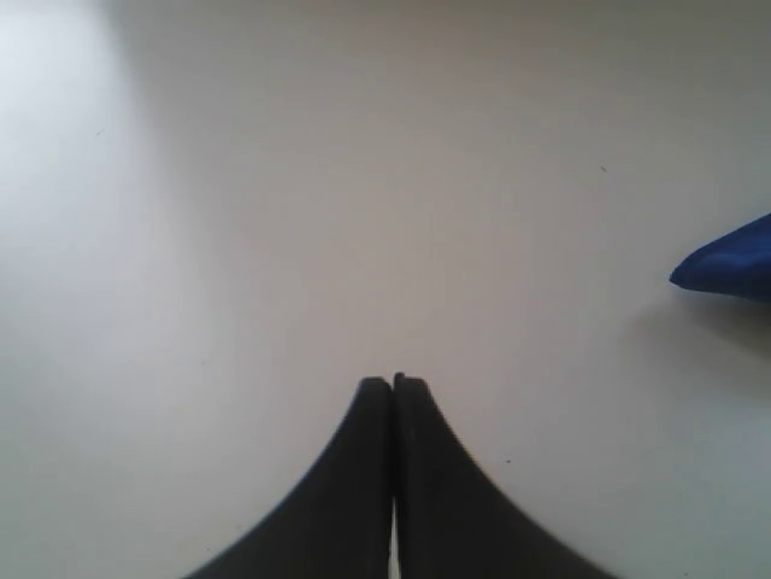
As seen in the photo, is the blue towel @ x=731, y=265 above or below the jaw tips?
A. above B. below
A

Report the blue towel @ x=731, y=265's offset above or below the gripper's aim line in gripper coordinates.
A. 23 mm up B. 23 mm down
B

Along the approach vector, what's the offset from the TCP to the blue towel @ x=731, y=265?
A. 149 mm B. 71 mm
A

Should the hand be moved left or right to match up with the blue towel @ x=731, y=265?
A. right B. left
A

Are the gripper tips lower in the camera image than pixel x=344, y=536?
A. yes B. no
B

